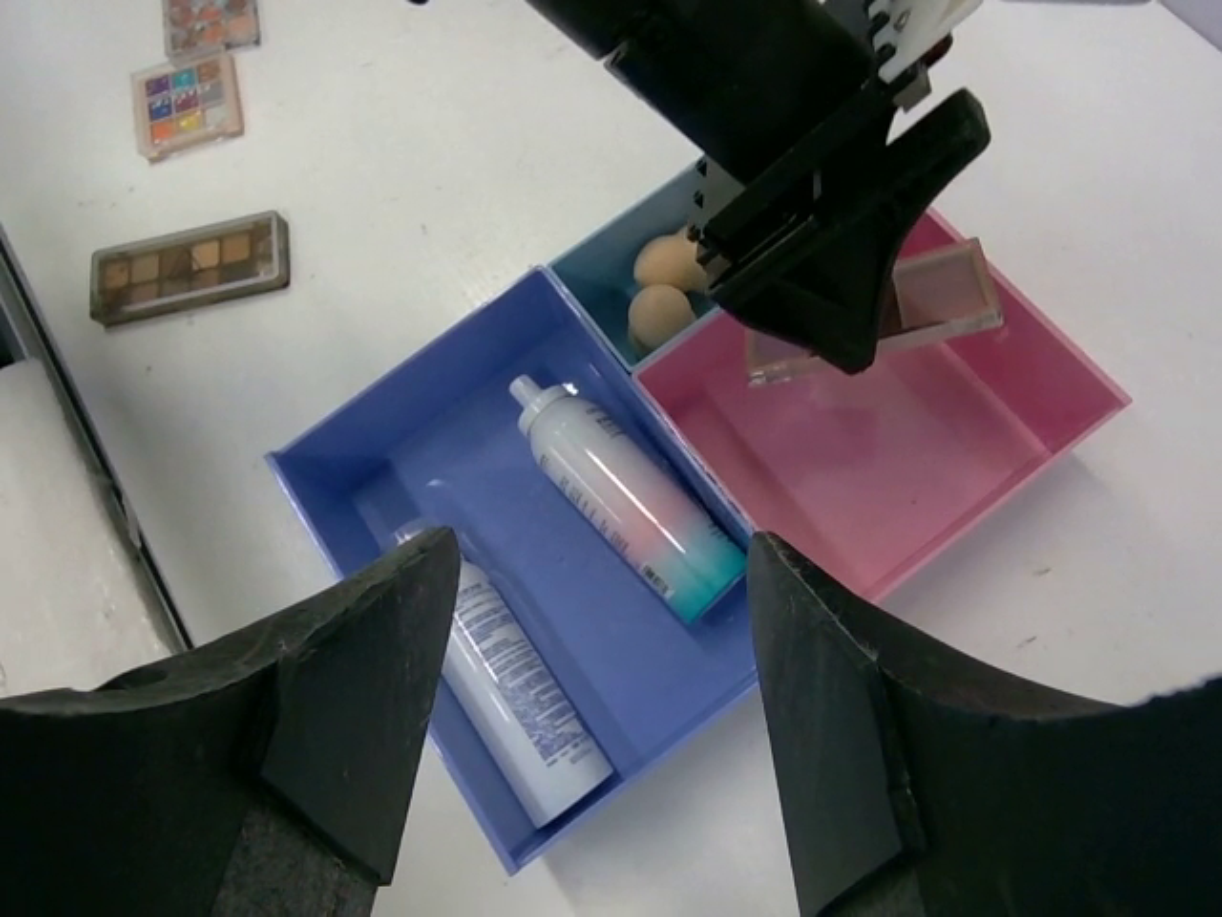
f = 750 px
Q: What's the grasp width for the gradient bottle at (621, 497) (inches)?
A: Around 1.7 in, I'd say.
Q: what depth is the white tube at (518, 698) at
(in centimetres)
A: About 34.8 cm.
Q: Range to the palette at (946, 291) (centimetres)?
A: The camera is 30.5 cm from the palette at (946, 291).
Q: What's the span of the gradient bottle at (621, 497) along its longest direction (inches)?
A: 6.1 in, roughly.
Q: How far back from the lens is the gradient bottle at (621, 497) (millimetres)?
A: It's about 367 mm away.
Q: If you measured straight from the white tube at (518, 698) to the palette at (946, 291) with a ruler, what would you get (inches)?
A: Straight line: 10.2 in.
